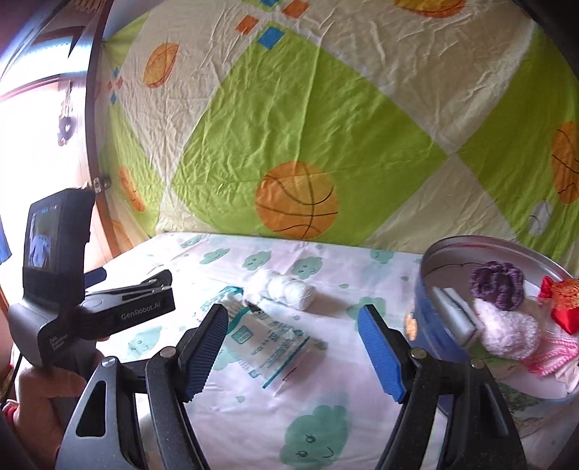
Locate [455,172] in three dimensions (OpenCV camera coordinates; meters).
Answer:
(0.248, -0.116, 0.255)

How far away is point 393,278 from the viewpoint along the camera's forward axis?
296 millimetres

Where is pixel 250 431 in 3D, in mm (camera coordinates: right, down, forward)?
(-32, 141, 126)

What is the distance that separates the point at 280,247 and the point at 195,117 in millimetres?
312

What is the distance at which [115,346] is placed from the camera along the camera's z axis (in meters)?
0.20

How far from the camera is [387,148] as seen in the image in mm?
272

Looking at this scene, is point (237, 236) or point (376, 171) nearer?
point (376, 171)

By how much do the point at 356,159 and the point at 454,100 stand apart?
0.607 feet

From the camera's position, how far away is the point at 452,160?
245 mm

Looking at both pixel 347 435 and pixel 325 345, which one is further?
pixel 325 345

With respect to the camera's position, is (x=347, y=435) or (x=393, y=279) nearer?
(x=347, y=435)

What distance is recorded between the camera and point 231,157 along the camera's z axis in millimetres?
362

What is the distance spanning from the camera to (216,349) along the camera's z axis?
9.4cm

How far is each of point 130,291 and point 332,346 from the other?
192 mm

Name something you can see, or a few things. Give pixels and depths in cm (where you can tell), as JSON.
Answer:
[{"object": "white pompom", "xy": [506, 329]}, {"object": "round blue tin", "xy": [430, 318], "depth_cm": 13.9}, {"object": "red-orange pouch", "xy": [562, 300]}, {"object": "purple knit flower", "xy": [497, 283]}, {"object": "cloud-print table cover", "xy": [325, 415], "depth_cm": 13.6}, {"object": "white cotton roll", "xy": [286, 289], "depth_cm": 25.7}]

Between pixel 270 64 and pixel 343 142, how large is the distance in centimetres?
17.7

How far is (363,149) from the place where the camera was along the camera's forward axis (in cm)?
28.3

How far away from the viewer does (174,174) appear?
437 millimetres
